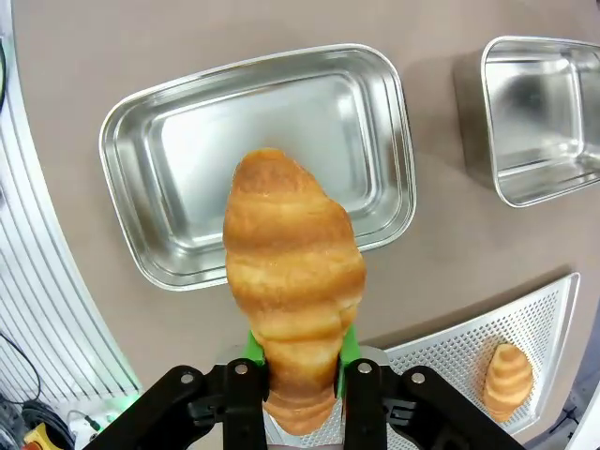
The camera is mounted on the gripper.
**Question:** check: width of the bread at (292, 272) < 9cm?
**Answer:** Yes.

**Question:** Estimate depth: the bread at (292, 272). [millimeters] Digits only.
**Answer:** 104

